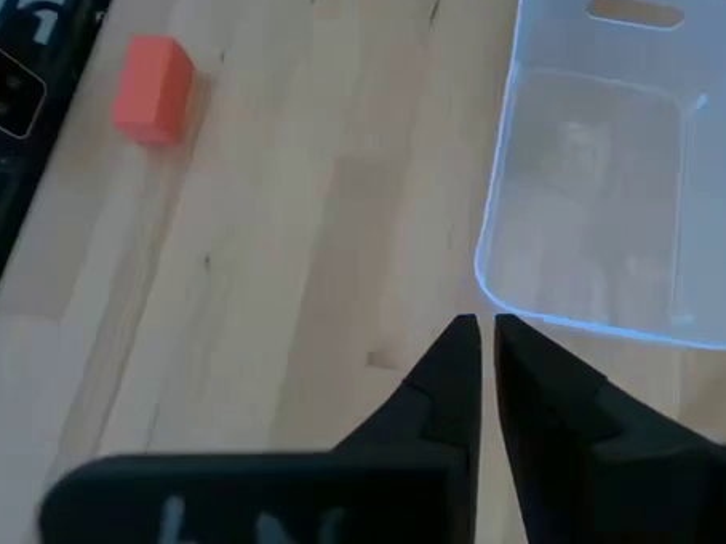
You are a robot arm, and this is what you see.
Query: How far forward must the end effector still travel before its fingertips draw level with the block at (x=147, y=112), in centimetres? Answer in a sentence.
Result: To be level with the block at (x=147, y=112), the gripper must still advance 23.6 cm.
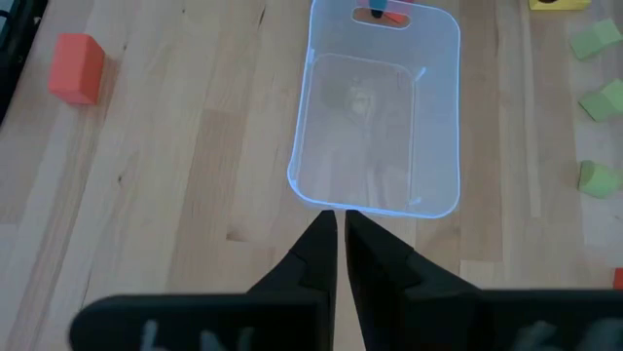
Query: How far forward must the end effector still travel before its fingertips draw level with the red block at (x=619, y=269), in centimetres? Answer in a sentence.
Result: To be level with the red block at (x=619, y=269), the gripper must still advance 18.5 cm.
